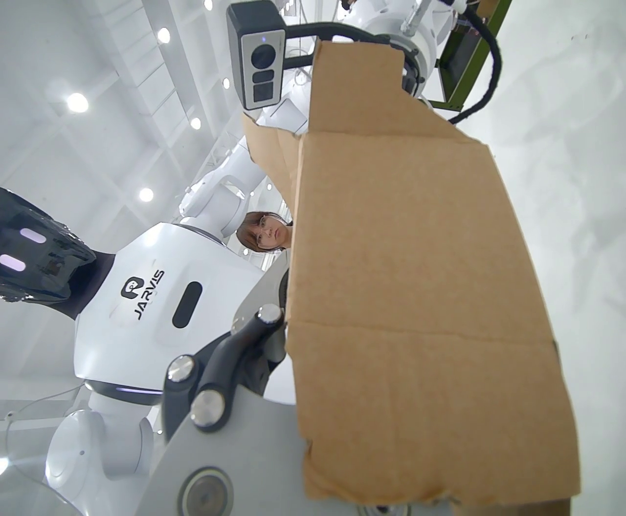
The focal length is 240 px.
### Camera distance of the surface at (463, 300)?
6.5 cm.

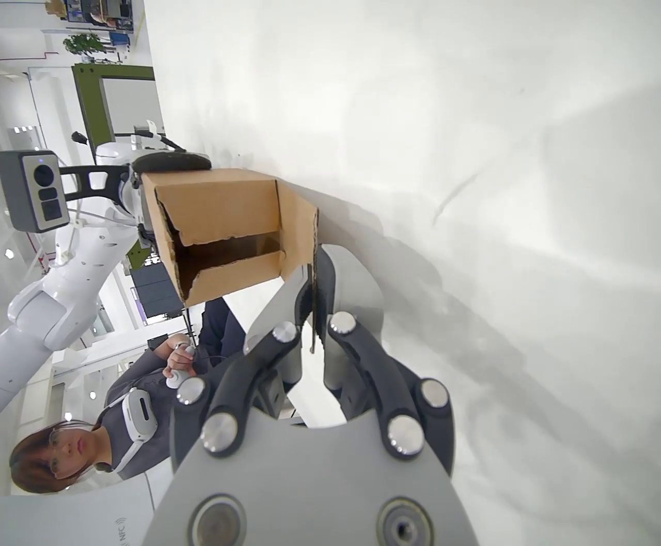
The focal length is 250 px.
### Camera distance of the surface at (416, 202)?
9.7 cm.

